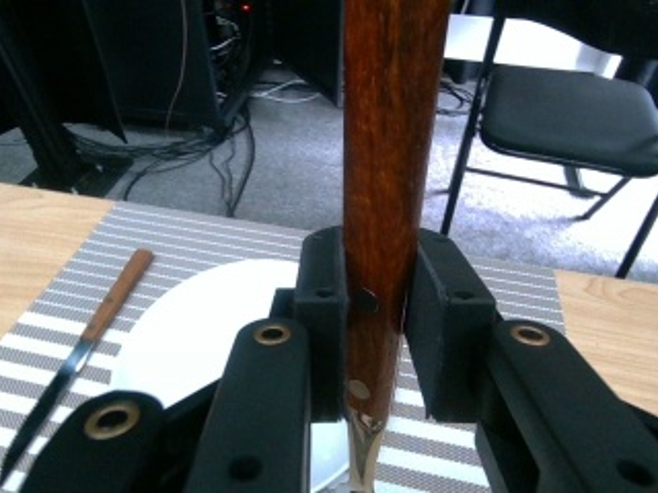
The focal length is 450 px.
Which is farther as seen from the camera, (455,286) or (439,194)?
(439,194)

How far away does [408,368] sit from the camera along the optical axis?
0.346 metres

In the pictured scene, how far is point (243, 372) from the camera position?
0.062 m

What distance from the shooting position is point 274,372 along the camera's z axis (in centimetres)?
6.2

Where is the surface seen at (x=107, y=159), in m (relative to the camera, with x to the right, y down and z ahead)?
(-0.751, -0.297, 1.514)

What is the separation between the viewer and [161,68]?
1409 millimetres

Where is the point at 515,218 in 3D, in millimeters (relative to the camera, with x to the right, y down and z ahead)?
(568, -85, 1361)

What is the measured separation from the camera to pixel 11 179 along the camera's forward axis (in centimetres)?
149.0

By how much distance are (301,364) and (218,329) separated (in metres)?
0.315

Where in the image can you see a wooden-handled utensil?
(385, 185)

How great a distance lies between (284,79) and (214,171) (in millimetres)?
741

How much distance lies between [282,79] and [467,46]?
0.879 metres

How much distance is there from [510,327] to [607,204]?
5.229 feet

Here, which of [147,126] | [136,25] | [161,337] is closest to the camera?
[161,337]

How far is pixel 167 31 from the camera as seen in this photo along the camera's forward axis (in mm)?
1319

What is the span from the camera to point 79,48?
1.201 metres

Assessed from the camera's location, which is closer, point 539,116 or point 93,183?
point 539,116

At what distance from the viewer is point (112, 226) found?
0.456 m
